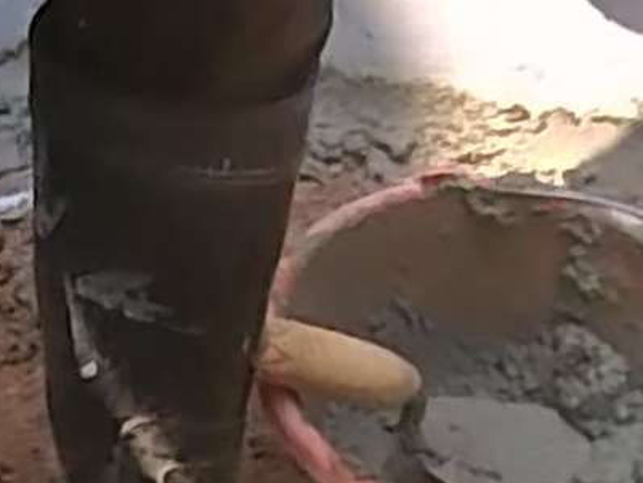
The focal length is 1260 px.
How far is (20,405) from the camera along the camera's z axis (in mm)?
874

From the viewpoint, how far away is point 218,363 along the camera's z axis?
0.572 metres

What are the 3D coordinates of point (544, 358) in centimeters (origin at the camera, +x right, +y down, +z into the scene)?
(13.2, 7.0, 80.2)

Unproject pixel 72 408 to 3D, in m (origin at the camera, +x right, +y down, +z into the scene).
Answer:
(-0.129, 0.087, 0.647)

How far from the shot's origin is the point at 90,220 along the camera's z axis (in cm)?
53.1

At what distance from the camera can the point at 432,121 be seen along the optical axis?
1104 mm

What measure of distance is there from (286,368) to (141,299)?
10.7 cm

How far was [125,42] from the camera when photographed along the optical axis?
0.485 m

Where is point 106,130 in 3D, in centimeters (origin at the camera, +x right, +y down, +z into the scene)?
(-8.7, -4.5, 50.8)

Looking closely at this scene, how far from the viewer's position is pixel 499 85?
1.107 m

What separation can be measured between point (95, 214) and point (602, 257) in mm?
338

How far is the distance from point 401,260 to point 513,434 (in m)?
0.118

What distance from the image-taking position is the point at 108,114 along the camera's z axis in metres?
0.505

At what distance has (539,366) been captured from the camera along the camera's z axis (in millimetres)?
804

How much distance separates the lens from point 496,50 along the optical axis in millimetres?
1102

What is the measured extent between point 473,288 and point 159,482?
26.5 centimetres

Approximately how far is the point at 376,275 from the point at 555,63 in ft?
1.306
